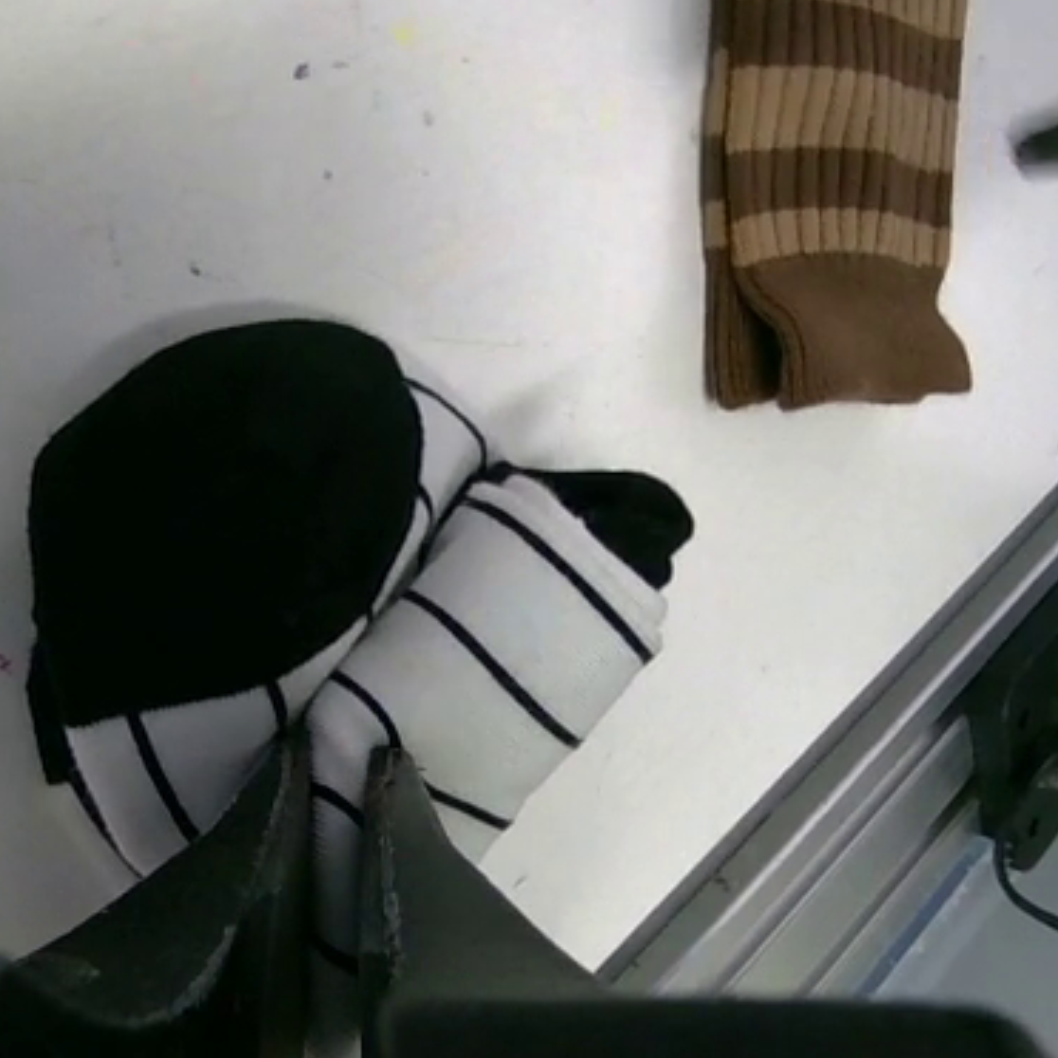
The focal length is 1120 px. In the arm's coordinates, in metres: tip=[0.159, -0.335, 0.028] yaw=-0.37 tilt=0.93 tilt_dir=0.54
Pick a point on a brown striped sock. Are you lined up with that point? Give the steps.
Brown striped sock: pixel (846, 35)
Where the gripper would land, going straight down: (266, 737)
Error right in the image ≈ 0.115 m
Error up in the image ≈ 0.115 m
Image right, in the arm's axes = (cos(yaw), sin(yaw)) = (cos(-0.37), sin(-0.37)) = (0.932, -0.362)
Image up, in the arm's axes = (-sin(yaw), cos(yaw)) = (0.362, 0.932)
Move = error right × image right + error up × image up = 0.115 × (0.932, -0.362) + 0.115 × (0.362, 0.932) = (0.149, 0.066) m
Target = tip + move = (0.159, -0.335) + (0.149, 0.066) = (0.308, -0.269) m
Distance to move = √(0.149² + 0.066²) = 0.163 m
Lined up (within 0.02 m)? 0.163 ≥ 0.02, so no
